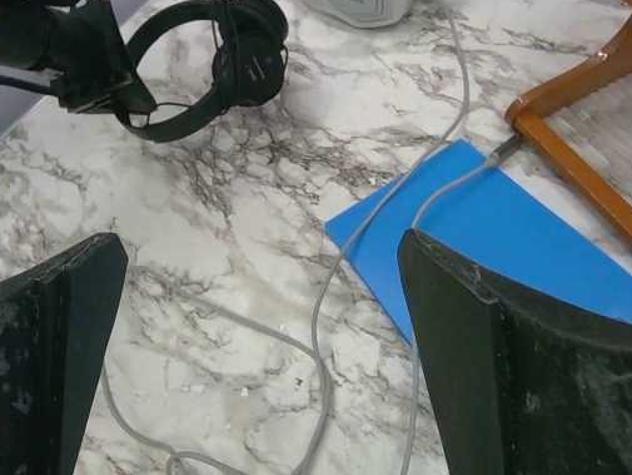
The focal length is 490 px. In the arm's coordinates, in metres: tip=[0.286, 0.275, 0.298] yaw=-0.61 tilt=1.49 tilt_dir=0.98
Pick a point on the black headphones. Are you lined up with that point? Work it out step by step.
Black headphones: at (249, 63)
Spot straight below the gripper: (360, 412)
Gap right in the image ≈ -0.056 m
Gap up in the image ≈ 0.277 m
Image right, in the arm's axes = (cos(yaw), sin(yaw)) = (cos(-0.61), sin(-0.61)) = (0.820, -0.573)
Image up, in the arm's axes = (-sin(yaw), cos(yaw)) = (0.573, 0.820)
Move = gap right × image right + gap up × image up = -0.056 × (0.820, -0.573) + 0.277 × (0.573, 0.820) = (0.113, 0.259) m
Goal = tip + move = (0.286, 0.275) + (0.113, 0.259) = (0.399, 0.534) m
Distance to move = √(0.113² + 0.259²) = 0.283 m
Lined up (within 0.02 m)? 0.283 ≥ 0.02, so no
